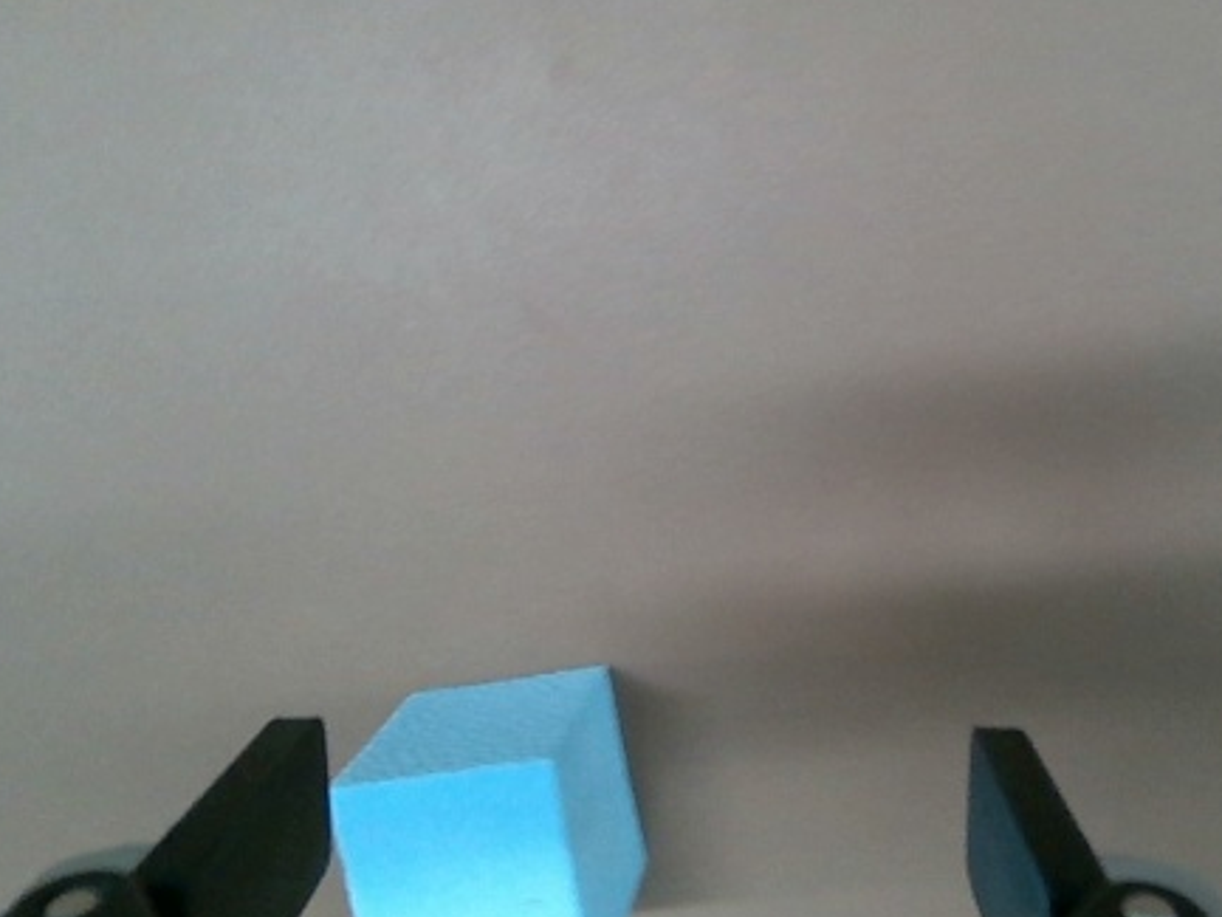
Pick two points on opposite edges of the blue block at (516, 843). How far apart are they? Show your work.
True size ≈ 7.9 cm
Edge pixels: (345, 869), (638, 826)
Size in the image = √((638 − 345)² + (869 − 826)²) = 296 px
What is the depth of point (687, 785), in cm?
31.2
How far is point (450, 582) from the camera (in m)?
0.312
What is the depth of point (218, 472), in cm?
31.4
